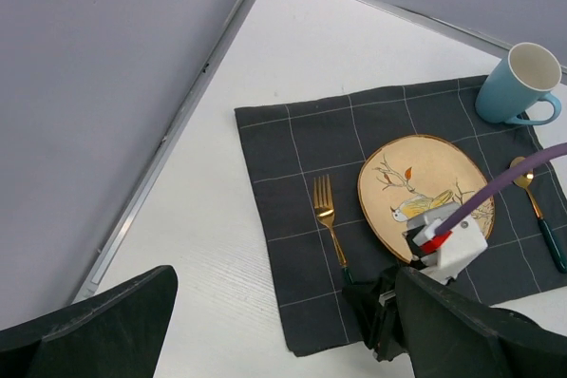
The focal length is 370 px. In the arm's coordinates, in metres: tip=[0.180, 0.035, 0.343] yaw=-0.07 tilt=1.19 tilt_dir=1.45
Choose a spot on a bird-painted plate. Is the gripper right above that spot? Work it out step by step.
Bird-painted plate: pixel (416, 174)
Where the gripper would land: (262, 323)
Offset right in the picture ≈ 0.218 m
Offset up in the picture ≈ 0.216 m
Picture right, in the arm's axes = (cos(yaw), sin(yaw)) = (cos(-0.07), sin(-0.07)) = (0.998, -0.070)
Picture up, in the arm's axes = (-sin(yaw), cos(yaw)) = (0.070, 0.998)
Move = offset right × picture right + offset up × picture up = 0.218 × (0.998, -0.070) + 0.216 × (0.070, 0.998) = (0.233, 0.200) m
New position = tip + move = (0.180, 0.035) + (0.233, 0.200) = (0.413, 0.235) m
Length of the move = √(0.233² + 0.200²) = 0.307 m
Lined up (within 0.02 m)? 0.307 ≥ 0.02, so no
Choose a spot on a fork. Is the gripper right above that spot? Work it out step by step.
Fork: pixel (324, 199)
Where the gripper would land: (262, 323)
Offset right in the picture ≈ 0.080 m
Offset up in the picture ≈ 0.166 m
Picture right, in the arm's axes = (cos(yaw), sin(yaw)) = (cos(-0.07), sin(-0.07)) = (0.998, -0.070)
Picture up, in the arm's axes = (-sin(yaw), cos(yaw)) = (0.070, 0.998)
Move = offset right × picture right + offset up × picture up = 0.080 × (0.998, -0.070) + 0.166 × (0.070, 0.998) = (0.091, 0.160) m
New position = tip + move = (0.180, 0.035) + (0.091, 0.160) = (0.271, 0.195) m
Length of the move = √(0.091² + 0.160²) = 0.184 m
Lined up (within 0.02 m)? 0.184 ≥ 0.02, so no
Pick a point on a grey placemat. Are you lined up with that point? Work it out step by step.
Grey placemat: pixel (294, 142)
Where the gripper would land: (262, 323)
Offset right in the picture ≈ 0.039 m
Offset up in the picture ≈ 0.258 m
Picture right, in the arm's axes = (cos(yaw), sin(yaw)) = (cos(-0.07), sin(-0.07)) = (0.998, -0.070)
Picture up, in the arm's axes = (-sin(yaw), cos(yaw)) = (0.070, 0.998)
Move = offset right × picture right + offset up × picture up = 0.039 × (0.998, -0.070) + 0.258 × (0.070, 0.998) = (0.057, 0.255) m
New position = tip + move = (0.180, 0.035) + (0.057, 0.255) = (0.237, 0.290) m
Length of the move = √(0.057² + 0.255²) = 0.261 m
Lined up (within 0.02 m)? 0.261 ≥ 0.02, so no
